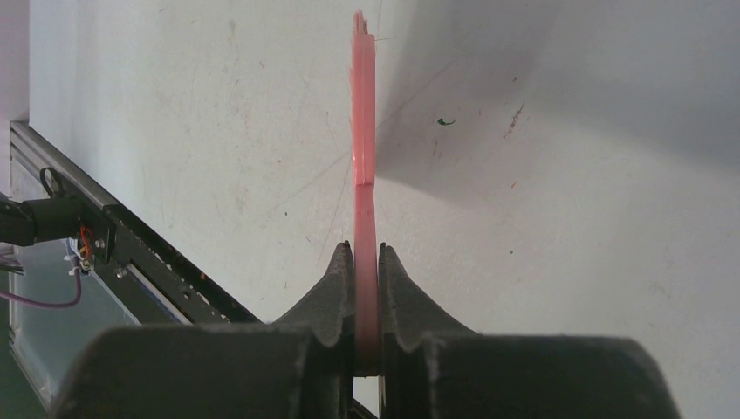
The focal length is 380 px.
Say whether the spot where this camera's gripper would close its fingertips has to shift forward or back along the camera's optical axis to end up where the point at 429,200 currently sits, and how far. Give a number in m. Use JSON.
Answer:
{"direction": "forward", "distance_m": 0.123}

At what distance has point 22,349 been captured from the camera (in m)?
0.849

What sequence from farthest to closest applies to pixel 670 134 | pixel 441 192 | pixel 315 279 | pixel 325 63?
pixel 315 279 > pixel 325 63 > pixel 441 192 > pixel 670 134

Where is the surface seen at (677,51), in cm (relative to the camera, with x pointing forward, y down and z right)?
(18.9, -8.0, 15.5)

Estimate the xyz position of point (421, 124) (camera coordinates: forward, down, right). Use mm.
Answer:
(268, -61, 34)

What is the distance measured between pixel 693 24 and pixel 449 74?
0.416 ft

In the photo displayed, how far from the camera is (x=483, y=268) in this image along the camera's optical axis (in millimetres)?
257

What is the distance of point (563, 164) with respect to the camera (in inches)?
8.79

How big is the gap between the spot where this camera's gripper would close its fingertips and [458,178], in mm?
131

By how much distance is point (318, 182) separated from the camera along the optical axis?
326mm

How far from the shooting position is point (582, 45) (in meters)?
0.210

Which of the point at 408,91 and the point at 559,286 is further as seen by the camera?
the point at 408,91

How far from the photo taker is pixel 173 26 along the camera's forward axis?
0.407m

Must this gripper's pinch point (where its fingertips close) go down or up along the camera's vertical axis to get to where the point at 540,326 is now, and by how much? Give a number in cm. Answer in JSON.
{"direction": "down", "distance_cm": 5.8}

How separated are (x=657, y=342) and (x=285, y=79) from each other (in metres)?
0.327

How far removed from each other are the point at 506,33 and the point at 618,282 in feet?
0.534

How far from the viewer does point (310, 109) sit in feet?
1.050

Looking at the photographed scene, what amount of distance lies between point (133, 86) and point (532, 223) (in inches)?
19.15

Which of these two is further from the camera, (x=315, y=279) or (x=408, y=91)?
(x=315, y=279)

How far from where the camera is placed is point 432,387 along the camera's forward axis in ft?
0.108

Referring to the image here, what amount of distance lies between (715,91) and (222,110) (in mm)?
379

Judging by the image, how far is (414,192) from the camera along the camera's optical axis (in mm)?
278

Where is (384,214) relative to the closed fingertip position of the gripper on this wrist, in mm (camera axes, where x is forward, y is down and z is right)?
(145, -13, 10)

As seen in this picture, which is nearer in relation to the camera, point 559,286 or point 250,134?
point 559,286

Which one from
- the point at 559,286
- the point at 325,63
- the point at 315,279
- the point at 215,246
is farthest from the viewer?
the point at 215,246

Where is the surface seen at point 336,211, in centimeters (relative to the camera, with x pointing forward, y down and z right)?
(31.9, 0.2, -3.1)

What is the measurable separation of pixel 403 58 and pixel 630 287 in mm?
205
